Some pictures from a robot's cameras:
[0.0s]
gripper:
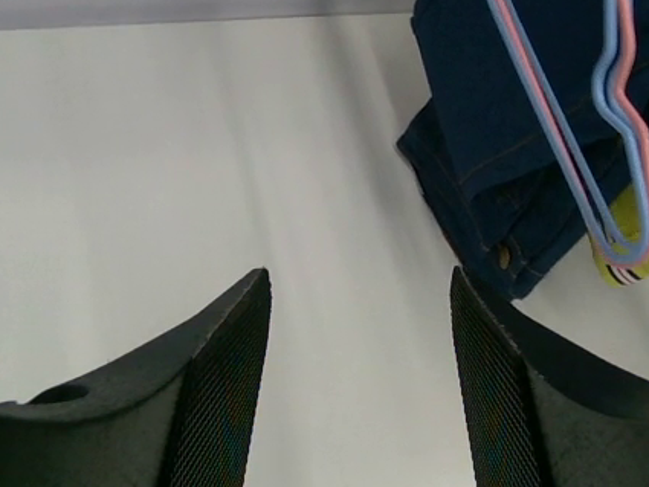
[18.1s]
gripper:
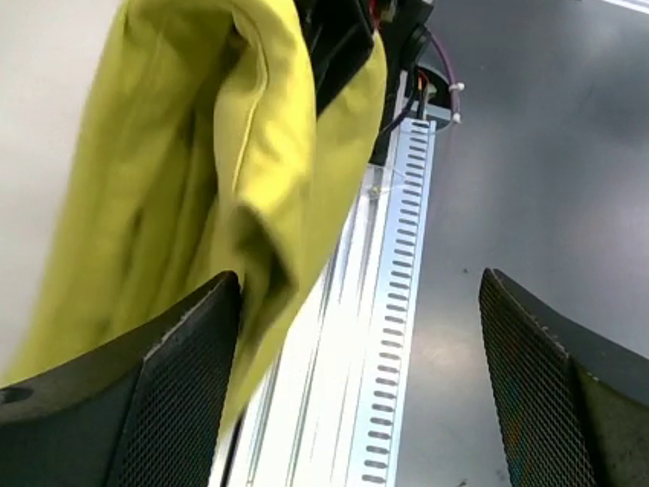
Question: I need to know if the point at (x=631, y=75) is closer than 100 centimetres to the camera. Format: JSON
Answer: {"result": true}

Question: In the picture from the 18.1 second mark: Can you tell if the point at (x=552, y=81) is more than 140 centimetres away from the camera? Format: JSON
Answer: {"result": false}

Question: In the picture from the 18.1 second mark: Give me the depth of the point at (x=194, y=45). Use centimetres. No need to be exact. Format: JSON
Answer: {"result_cm": 15}

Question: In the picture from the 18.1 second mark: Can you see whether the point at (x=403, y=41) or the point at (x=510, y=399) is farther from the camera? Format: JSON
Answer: {"result": "point at (x=403, y=41)"}

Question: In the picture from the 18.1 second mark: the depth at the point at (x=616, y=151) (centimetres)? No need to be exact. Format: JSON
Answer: {"result_cm": 66}

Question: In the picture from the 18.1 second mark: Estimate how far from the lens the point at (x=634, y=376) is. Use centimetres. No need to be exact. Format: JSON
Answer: {"result_cm": 8}

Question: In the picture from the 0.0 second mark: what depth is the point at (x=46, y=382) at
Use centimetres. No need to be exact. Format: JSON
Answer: {"result_cm": 47}

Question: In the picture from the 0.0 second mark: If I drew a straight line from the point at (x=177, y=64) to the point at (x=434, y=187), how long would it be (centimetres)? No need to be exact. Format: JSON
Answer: {"result_cm": 30}

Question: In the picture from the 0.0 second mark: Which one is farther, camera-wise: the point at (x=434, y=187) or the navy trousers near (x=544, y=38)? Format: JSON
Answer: {"result": "point at (x=434, y=187)"}

